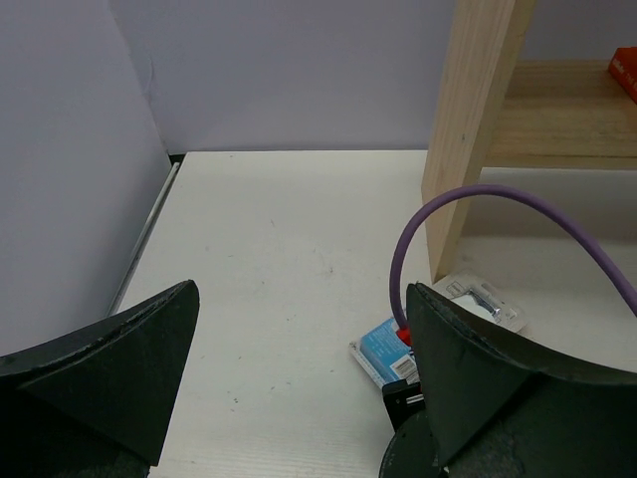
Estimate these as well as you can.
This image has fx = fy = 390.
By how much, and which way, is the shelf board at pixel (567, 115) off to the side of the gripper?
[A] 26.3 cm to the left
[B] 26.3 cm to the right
B
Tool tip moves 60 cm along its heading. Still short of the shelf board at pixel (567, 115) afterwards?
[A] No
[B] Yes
A
